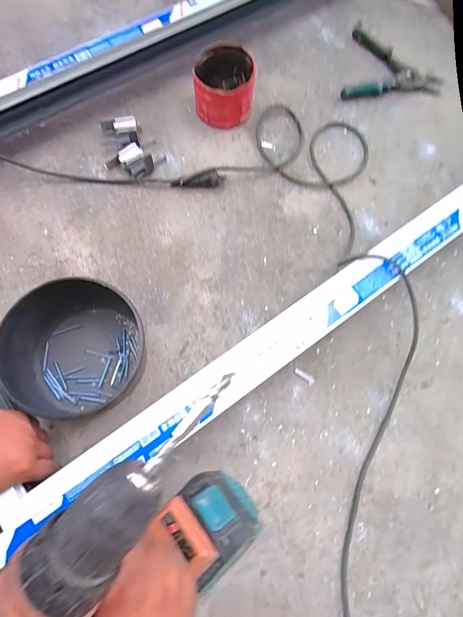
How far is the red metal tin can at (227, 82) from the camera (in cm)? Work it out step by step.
Edge pixels: (225, 44), (225, 129)
True span across the view ≈ 15.9 cm
Span in the image = 129 - 44 = 85 px
Focal length ≈ 360 px
Distance from the camera = focal length × true span / span in the image = 360 × 15.9 / 85 = 67.3 cm
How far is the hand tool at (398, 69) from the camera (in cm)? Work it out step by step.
Edge pixels: (341, 90), (440, 90)
True span across the view ≈ 19.9 cm
Span in the image = 440 - 341 = 99 px
Distance from the camera = focal length × true span / span in the image = 360 × 19.9 / 99 = 72.4 cm
